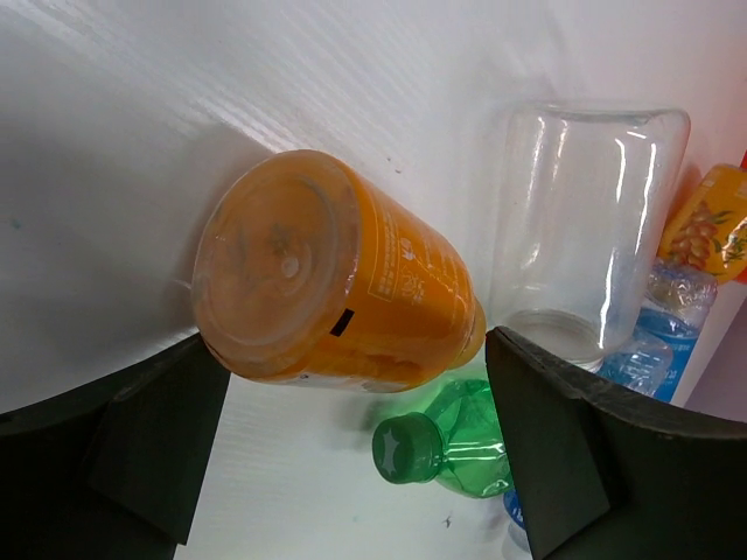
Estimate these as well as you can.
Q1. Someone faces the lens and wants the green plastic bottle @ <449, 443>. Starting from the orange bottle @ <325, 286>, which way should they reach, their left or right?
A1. left

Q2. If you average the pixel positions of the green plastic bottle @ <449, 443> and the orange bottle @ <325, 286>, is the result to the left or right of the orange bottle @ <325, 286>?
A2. right

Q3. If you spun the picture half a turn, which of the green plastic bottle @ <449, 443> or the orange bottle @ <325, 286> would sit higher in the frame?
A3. the green plastic bottle

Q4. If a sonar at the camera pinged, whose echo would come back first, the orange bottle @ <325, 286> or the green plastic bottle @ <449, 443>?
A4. the orange bottle

